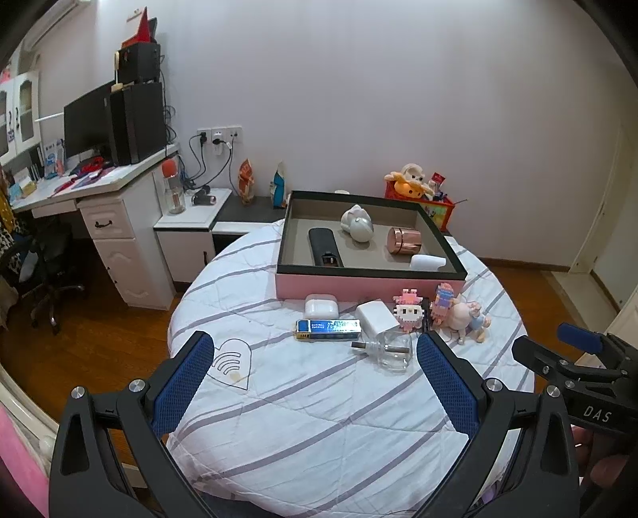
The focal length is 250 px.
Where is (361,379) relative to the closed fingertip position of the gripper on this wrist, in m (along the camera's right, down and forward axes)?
(0.055, 0.097, 0.121)

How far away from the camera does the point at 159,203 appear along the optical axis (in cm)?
99.2

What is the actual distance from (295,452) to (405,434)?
0.373ft

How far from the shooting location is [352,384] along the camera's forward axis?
0.246 m

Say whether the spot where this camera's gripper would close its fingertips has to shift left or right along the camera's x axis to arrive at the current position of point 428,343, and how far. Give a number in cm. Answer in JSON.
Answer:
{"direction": "right", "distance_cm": 5.1}

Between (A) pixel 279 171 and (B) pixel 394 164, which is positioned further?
(B) pixel 394 164

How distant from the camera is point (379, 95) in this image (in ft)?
3.178

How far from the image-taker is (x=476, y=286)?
380mm

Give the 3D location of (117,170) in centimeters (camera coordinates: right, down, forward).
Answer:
(-85.0, -39.9, 75.8)

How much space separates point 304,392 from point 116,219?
3.266 ft

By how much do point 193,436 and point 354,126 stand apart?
1.279 metres

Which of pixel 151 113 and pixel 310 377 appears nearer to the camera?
pixel 310 377

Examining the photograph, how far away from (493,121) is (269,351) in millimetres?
1602

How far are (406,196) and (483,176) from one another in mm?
688

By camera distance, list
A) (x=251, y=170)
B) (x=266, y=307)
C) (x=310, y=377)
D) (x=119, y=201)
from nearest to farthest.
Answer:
(x=310, y=377), (x=266, y=307), (x=119, y=201), (x=251, y=170)

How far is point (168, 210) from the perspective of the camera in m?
1.031

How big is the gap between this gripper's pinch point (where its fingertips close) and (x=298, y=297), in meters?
0.209

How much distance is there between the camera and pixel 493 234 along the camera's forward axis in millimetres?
1475

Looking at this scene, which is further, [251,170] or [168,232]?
[251,170]

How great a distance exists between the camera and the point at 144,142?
82.5 cm

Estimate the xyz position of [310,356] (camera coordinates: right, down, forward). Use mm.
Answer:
(-3, 110, 272)

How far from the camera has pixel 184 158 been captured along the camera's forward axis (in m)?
1.129

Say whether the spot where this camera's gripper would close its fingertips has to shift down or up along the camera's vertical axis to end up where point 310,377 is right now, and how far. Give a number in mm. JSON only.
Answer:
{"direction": "down", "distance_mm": 92}

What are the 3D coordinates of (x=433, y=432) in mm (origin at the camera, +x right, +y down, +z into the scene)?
(130, 184, 194)

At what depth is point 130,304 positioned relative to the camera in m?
1.096

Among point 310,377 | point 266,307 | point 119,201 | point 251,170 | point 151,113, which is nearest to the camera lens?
point 310,377

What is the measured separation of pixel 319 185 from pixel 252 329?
1115 millimetres
